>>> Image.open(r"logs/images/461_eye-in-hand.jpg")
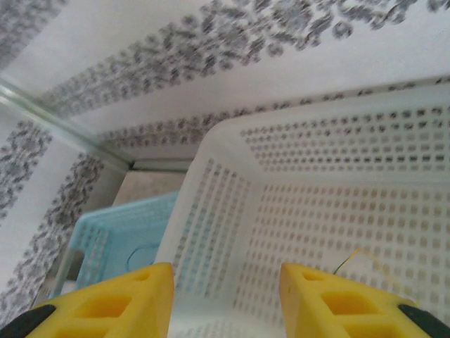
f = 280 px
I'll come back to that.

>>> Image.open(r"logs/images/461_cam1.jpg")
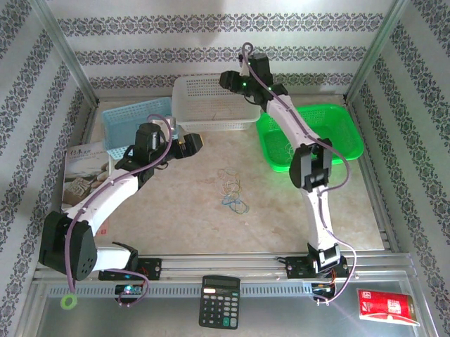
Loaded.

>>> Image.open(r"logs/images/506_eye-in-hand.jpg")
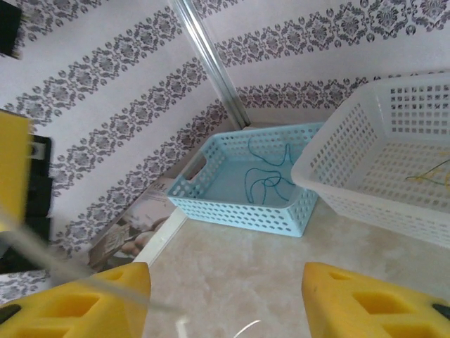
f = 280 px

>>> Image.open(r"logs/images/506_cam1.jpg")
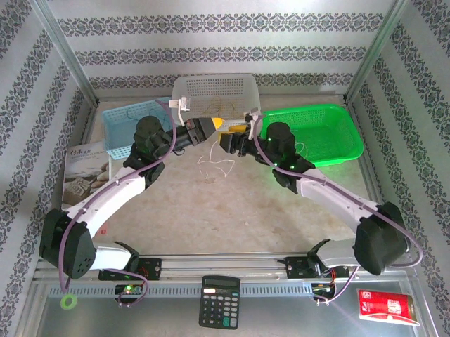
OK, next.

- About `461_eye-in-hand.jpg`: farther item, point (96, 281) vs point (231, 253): point (96, 281)
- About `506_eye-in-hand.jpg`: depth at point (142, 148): 71.4 cm
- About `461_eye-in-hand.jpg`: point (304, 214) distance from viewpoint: 34.3 cm
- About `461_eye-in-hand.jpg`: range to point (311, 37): 22.4 cm
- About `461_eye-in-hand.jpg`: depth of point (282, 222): 35.6 cm
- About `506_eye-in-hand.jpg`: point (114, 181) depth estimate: 68.7 cm
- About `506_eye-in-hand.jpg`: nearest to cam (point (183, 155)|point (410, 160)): point (410, 160)
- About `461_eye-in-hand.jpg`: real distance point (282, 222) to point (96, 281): 39.4 cm
